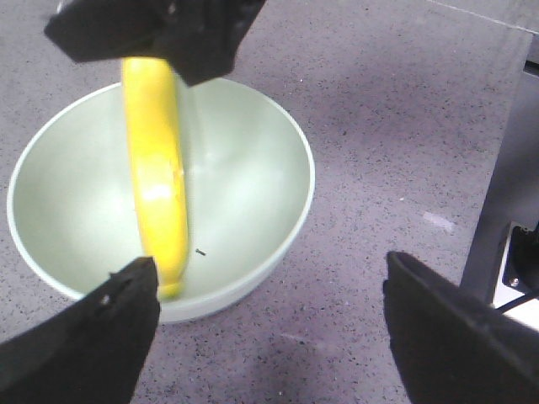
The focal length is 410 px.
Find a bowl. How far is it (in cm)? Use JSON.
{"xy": [253, 161], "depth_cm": 34.8}
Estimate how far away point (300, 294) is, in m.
0.329
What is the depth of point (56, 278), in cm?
23.9
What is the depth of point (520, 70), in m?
0.513
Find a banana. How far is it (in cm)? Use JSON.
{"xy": [158, 180], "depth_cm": 30.5}
